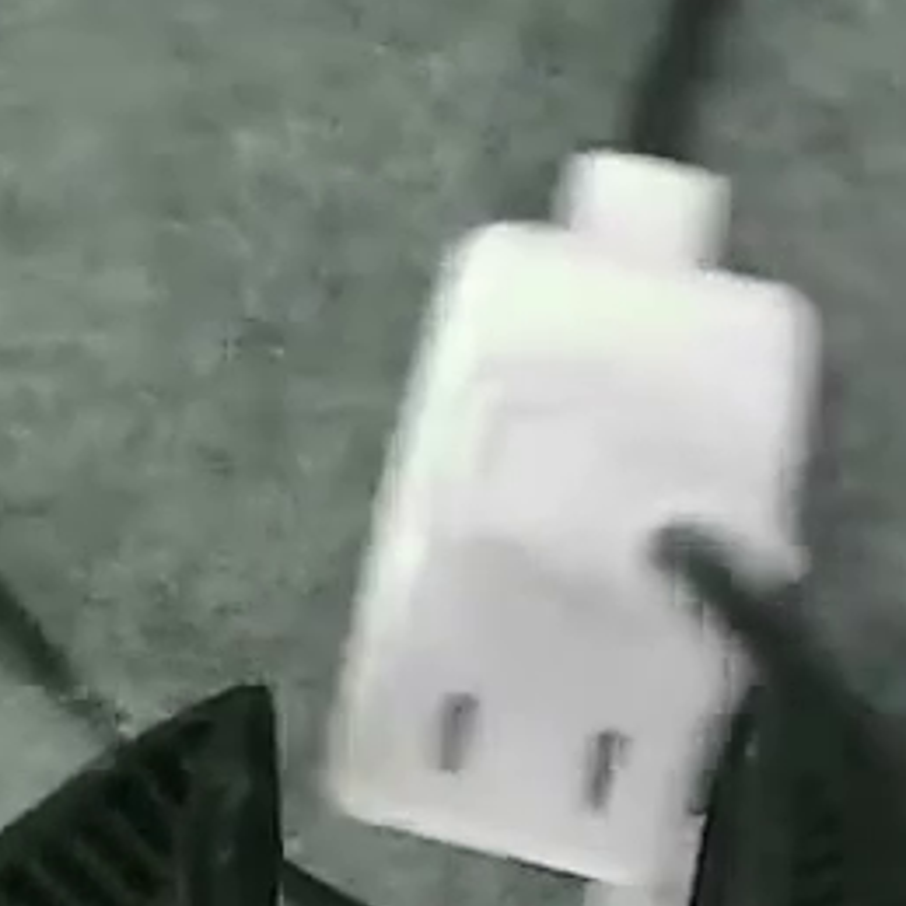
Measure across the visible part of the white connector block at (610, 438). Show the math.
Real size ≈ 5.3 cm
Endpoints: (507, 854), (679, 165)
Size in the image = sqrt((679 - 507)^2 + (854 - 165)^2) = 710 px
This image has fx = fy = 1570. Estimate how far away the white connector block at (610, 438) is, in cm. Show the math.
Distance from the camera = focal length * real size / size in the image = 1570 * 5.3 / 710 = 11.7 cm
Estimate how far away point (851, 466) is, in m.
0.14
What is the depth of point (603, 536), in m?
0.12
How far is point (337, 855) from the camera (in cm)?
15.0
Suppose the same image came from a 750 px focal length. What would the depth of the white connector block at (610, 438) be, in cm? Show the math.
Distance from the camera = focal length * real size / size in the image = 750 * 5.3 / 710 = 5.6 cm
